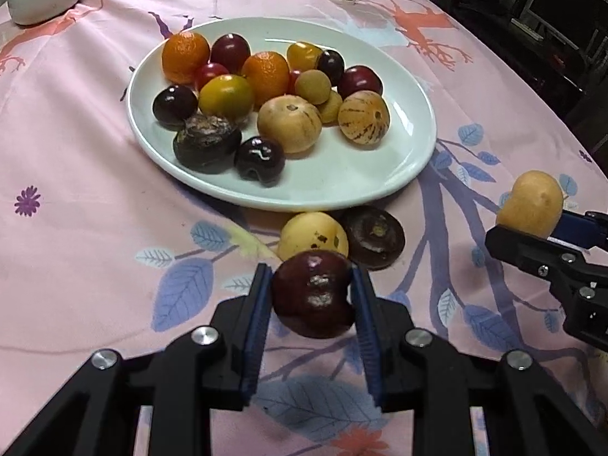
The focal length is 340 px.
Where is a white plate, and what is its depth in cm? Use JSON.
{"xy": [355, 183], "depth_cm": 24.4}
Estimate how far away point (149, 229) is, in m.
0.195
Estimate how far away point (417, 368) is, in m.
0.072
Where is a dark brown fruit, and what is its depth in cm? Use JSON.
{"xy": [376, 236], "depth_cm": 20.3}
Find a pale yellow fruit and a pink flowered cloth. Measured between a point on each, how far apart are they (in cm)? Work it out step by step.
Pale yellow fruit: at (313, 234), depth ≈ 17.8 cm
Pink flowered cloth: at (34, 145), depth ≈ 21.6 cm
Difference across the image ≈ 24.4 cm
Depth difference = 21.6 - 17.8 = 3.8 cm
Total distance = sqrt(difference across the image^2 + depth difference^2) = sqrt(24.4^2 + 3.8^2) = 24.7 cm
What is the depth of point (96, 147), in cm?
22.7
